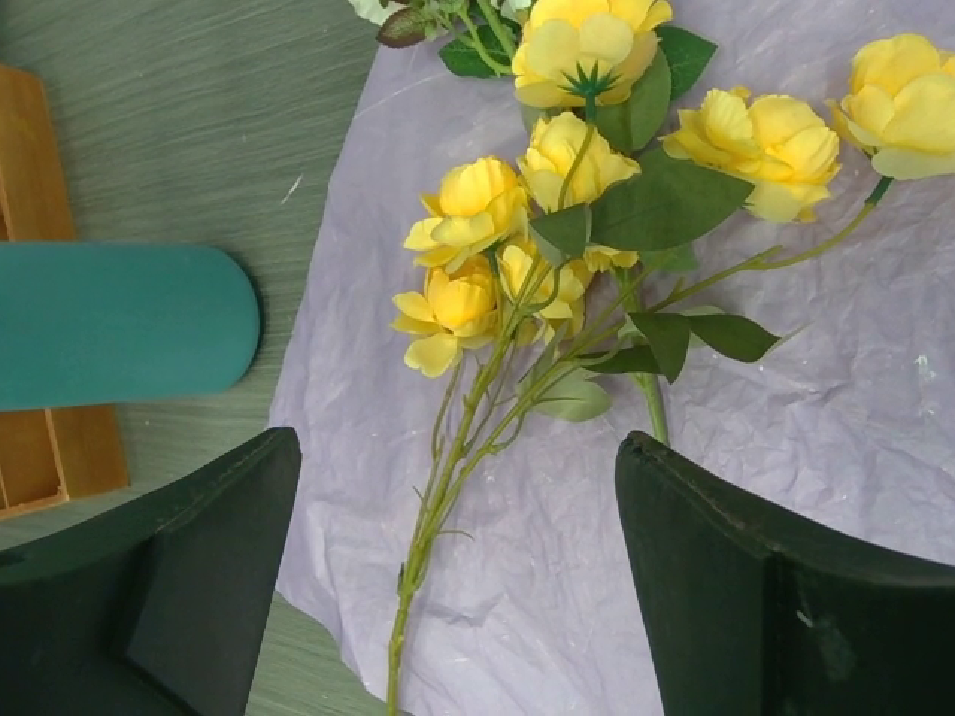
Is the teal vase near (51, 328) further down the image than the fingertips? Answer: No.
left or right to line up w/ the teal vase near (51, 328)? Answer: Left.
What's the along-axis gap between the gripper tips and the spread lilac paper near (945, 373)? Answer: About 6.7 cm.
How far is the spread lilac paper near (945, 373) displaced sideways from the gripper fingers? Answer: Right: 18.1 cm.
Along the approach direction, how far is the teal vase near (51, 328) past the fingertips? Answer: About 13.1 cm.
